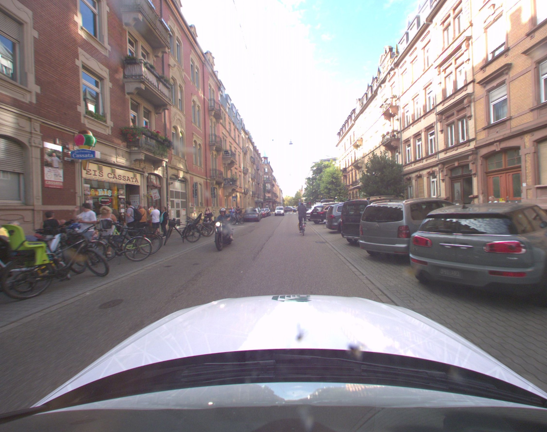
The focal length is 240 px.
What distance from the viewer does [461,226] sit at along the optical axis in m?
4.05

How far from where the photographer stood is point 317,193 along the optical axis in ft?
178

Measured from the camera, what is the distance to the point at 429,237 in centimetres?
384

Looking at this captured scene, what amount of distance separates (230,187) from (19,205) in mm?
21470

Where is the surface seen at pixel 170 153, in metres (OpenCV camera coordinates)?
(-6.96, -4.19, 16.30)

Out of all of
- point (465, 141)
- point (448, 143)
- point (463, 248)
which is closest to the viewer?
point (463, 248)

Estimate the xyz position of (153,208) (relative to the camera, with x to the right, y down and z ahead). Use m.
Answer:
(-6.20, -0.42, 12.62)

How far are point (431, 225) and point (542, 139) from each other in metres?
11.8

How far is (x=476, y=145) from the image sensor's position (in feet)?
44.9

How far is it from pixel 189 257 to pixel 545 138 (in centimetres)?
1629

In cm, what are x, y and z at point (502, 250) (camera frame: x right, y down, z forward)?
(325, 48, 316)

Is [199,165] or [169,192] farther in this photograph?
[199,165]

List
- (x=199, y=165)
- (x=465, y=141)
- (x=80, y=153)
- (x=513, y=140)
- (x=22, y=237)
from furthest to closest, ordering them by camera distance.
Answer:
(x=199, y=165) → (x=465, y=141) → (x=513, y=140) → (x=80, y=153) → (x=22, y=237)

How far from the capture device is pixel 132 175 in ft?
41.1

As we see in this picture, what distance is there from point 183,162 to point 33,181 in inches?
427

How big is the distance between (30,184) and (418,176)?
2506 centimetres

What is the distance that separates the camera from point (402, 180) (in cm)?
2284

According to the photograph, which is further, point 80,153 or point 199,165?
point 199,165

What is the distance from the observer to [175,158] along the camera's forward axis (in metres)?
17.0

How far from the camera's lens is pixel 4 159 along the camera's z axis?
7304 mm

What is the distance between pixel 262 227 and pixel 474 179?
49.1ft

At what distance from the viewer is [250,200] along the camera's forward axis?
1879 inches

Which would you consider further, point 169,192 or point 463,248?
point 169,192
